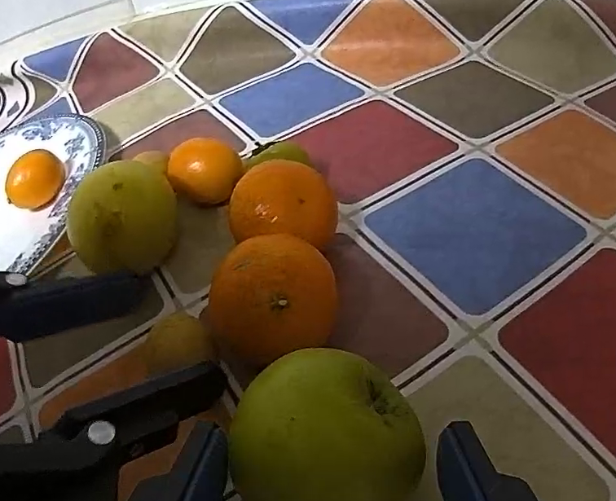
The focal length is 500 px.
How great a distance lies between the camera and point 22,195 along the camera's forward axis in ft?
0.832

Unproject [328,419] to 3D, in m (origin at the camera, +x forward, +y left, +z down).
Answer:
(0.104, -0.004, 0.036)

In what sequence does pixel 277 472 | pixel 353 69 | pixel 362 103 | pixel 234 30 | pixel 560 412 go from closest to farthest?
pixel 277 472, pixel 560 412, pixel 362 103, pixel 353 69, pixel 234 30

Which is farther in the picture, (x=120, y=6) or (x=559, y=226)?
(x=120, y=6)

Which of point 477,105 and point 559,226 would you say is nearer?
point 559,226

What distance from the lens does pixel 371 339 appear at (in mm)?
170

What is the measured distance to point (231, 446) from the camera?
11.4cm

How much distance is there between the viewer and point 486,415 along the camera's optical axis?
0.466 feet

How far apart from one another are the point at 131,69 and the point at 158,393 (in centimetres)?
31.3

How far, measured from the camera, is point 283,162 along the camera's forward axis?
0.618ft

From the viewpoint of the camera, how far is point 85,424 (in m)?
0.113

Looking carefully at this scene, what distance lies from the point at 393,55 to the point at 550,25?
0.106m

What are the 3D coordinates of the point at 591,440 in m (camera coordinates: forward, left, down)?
(0.128, -0.087, 0.057)

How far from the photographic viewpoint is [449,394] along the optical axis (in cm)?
15.0

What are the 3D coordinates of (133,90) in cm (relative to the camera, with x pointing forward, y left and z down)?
(35.9, 13.5, -12.5)

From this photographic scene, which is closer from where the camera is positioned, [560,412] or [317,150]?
[560,412]

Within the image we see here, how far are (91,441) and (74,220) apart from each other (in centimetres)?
10.7

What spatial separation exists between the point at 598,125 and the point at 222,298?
0.214m

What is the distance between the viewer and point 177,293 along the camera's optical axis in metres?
0.201

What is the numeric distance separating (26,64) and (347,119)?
0.307 m

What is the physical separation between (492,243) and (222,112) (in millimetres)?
187

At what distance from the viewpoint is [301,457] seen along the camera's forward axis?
101 mm

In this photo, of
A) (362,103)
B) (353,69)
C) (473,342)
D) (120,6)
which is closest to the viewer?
(473,342)
